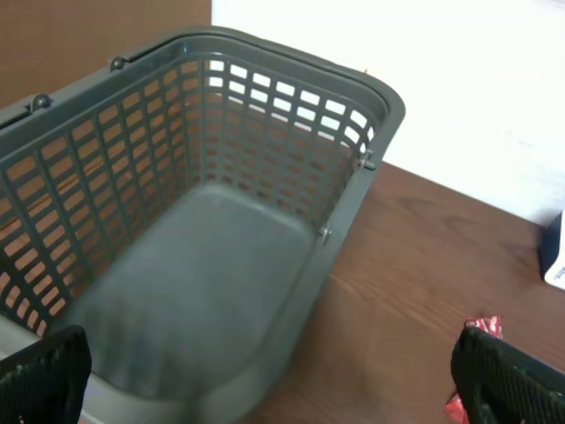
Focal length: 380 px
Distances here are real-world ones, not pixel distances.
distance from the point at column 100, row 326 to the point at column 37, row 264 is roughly 11.2 centimeters
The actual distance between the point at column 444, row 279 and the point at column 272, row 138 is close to 35.6 centimeters.
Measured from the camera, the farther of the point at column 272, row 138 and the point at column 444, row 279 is the point at column 444, row 279.
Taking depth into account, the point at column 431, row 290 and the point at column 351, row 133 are 28.4 centimeters apart.
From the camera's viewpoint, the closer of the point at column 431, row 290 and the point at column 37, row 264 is the point at column 37, row 264.
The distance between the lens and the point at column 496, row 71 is 62.3 centimeters.
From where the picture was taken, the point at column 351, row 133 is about 49.7 centimeters away.
